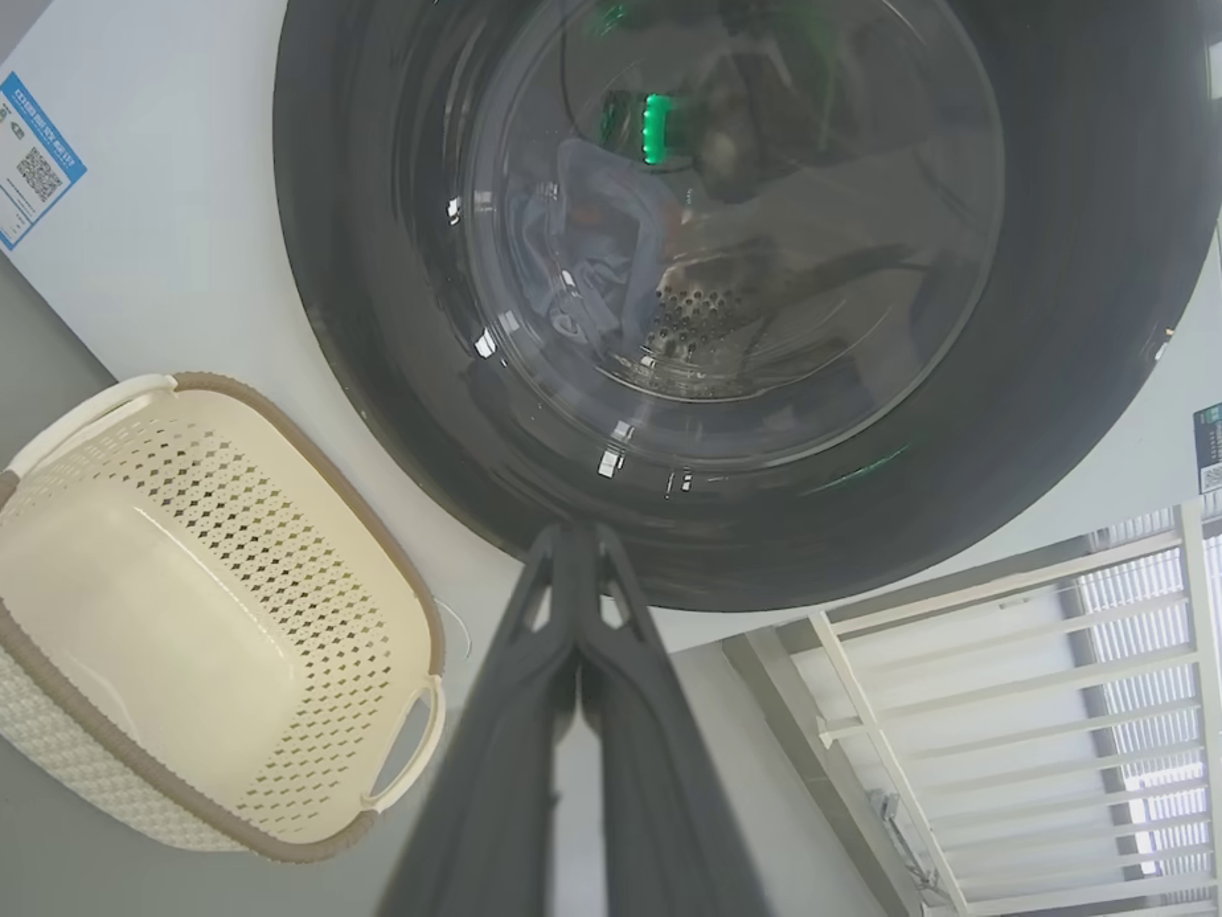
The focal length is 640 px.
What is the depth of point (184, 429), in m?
0.462
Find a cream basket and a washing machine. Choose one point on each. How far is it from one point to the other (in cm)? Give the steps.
Cream basket: at (180, 627), depth ≈ 50.0 cm
Washing machine: at (844, 273), depth ≈ 39.4 cm
Offset across the image ≈ 54.3 cm
Depth offset = 50.0 - 39.4 = 10.6 cm
Straight-line distance = √(offset across the image² + depth offset²) = √(54.3² + 10.6²) = 55.3 cm
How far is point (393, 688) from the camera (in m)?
0.520
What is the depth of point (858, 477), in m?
0.412
